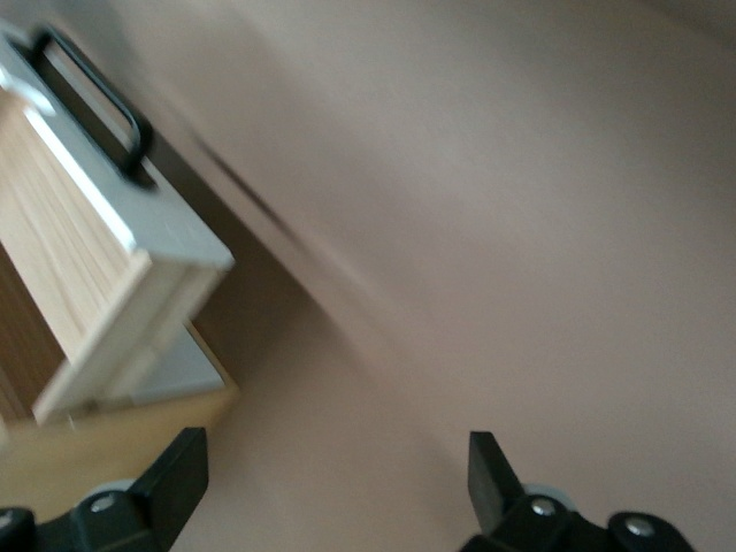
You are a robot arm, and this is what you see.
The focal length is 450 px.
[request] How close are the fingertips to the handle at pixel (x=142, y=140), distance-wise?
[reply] 26.3 cm.
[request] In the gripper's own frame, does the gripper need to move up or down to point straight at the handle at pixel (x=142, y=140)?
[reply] Up.
